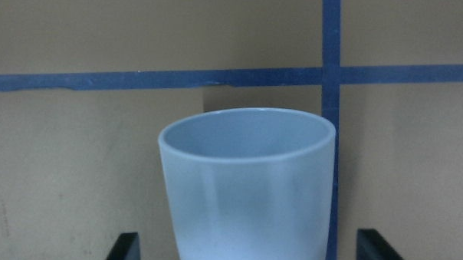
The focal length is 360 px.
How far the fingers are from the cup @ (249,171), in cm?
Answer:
roughly 4.6 centimeters
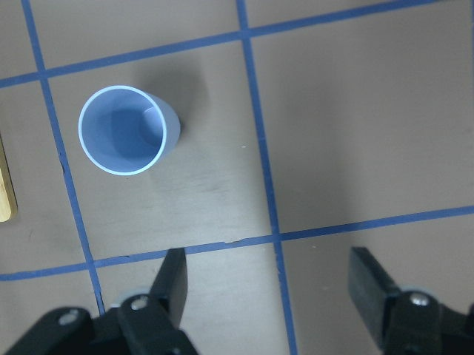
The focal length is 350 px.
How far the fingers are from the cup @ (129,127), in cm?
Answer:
roughly 29.2 centimeters
